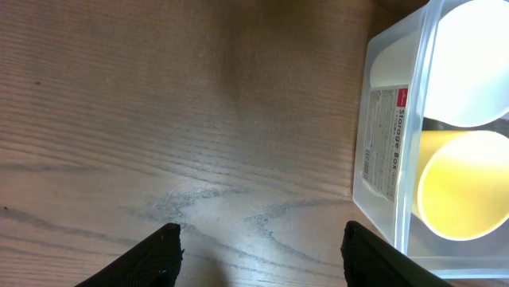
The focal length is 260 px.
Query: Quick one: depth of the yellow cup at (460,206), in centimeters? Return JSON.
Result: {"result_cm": 19.7}
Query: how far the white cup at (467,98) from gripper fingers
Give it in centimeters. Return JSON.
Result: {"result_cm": 17.5}
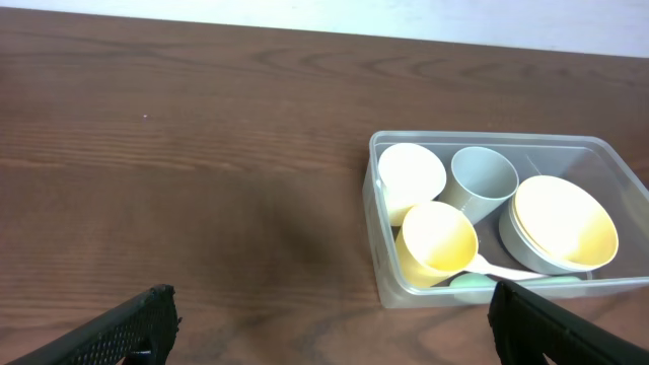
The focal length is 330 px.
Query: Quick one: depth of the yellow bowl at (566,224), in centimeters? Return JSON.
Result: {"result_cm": 40.3}
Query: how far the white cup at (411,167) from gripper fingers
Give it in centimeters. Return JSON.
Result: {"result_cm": 29.8}
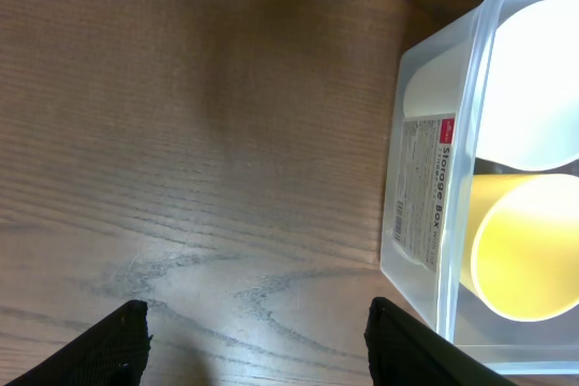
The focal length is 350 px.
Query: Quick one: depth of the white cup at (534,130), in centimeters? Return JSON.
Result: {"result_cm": 17.2}
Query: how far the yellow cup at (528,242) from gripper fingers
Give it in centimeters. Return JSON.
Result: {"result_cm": 19.4}
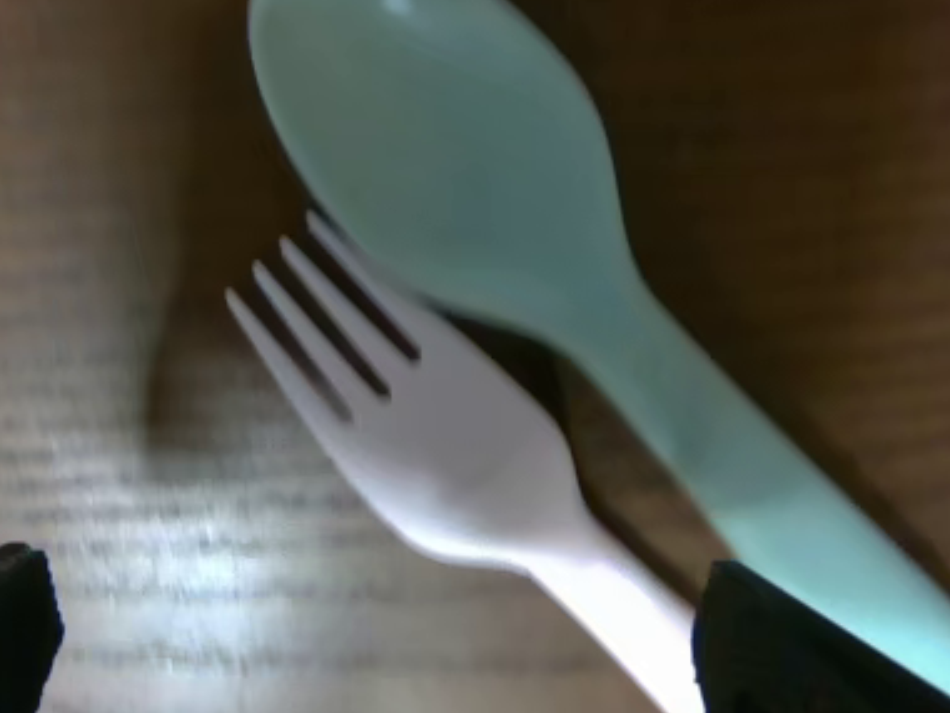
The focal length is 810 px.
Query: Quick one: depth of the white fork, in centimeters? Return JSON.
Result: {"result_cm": 11.0}
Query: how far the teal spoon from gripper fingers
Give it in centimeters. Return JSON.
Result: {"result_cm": 6.2}
